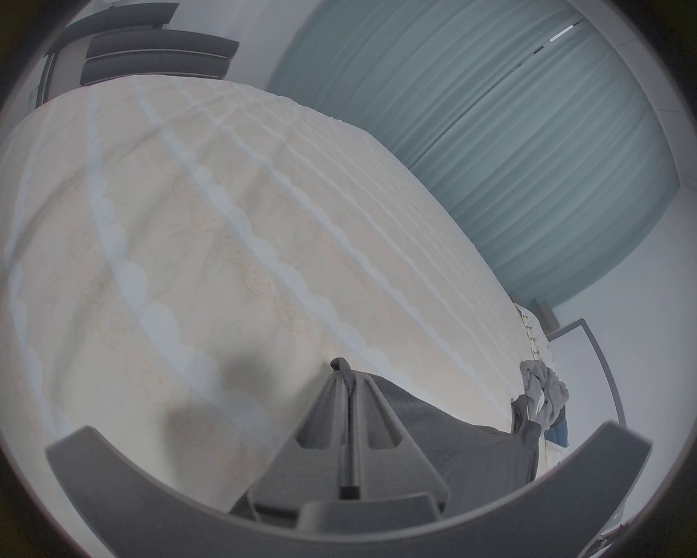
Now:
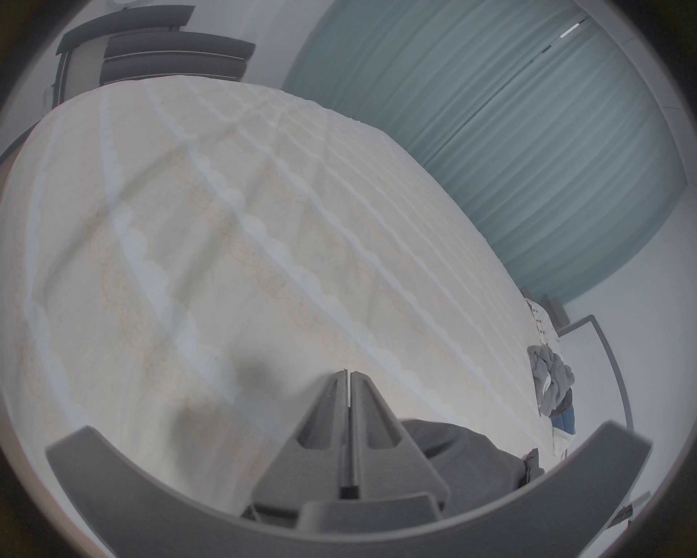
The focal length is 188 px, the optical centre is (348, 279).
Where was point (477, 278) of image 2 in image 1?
[469, 296]
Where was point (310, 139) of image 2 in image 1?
[263, 137]
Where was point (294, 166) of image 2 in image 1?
[223, 173]
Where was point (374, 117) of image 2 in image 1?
[359, 118]
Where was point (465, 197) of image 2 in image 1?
[452, 199]
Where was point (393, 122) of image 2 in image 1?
[378, 123]
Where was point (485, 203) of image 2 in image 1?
[473, 206]
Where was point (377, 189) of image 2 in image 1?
[347, 196]
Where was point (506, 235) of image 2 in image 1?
[495, 238]
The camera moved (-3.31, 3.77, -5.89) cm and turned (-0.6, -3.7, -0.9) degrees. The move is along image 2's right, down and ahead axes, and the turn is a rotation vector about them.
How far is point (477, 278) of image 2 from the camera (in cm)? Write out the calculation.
Match in image 1: (469, 296)
Lens distortion: too large to triangulate
Estimated depth ≈ 39.1 cm
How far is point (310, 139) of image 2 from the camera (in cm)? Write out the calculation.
Match in image 1: (263, 137)
Lens distortion: too large to triangulate
Estimated depth ≈ 26.2 cm
